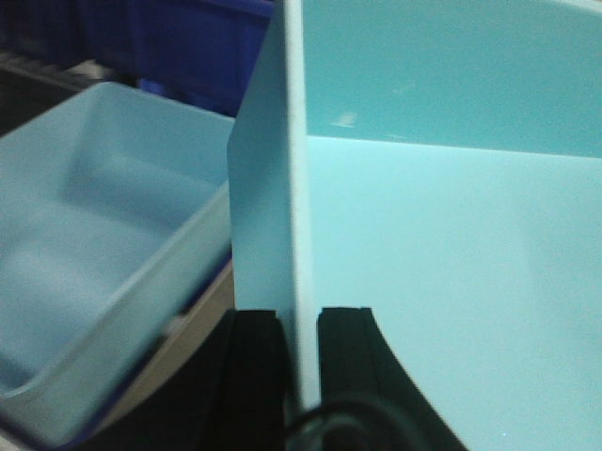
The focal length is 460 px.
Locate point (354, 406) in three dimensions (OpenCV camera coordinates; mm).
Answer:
(10, 31, 72)

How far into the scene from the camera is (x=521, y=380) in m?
0.208

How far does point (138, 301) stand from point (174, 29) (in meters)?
0.408

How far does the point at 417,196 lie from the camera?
0.237m

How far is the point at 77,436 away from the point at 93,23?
571 millimetres

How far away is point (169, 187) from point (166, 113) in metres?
0.091

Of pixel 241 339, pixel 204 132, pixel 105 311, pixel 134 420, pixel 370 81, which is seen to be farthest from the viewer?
pixel 204 132

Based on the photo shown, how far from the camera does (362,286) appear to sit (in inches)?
8.12

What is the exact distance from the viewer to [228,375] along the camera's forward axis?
0.084 meters

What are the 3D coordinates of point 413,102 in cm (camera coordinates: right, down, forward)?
(6.0, -4.9, 22.4)

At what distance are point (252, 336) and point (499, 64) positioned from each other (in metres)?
0.184

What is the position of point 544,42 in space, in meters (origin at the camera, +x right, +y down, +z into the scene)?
(0.116, -0.074, 0.213)

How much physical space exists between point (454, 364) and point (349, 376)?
0.143m

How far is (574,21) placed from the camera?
0.683ft

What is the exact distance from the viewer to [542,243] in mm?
246

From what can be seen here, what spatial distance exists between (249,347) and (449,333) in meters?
0.143

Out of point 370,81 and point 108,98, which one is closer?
point 370,81

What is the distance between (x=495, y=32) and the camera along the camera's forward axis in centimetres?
20.3

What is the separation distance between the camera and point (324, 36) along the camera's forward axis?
18.2 centimetres

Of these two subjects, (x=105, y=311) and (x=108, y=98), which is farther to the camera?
(x=108, y=98)

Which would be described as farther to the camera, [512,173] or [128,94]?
[128,94]

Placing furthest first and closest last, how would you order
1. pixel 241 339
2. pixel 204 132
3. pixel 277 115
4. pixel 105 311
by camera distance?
pixel 204 132 > pixel 105 311 > pixel 277 115 > pixel 241 339

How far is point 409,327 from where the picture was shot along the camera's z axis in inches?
8.03
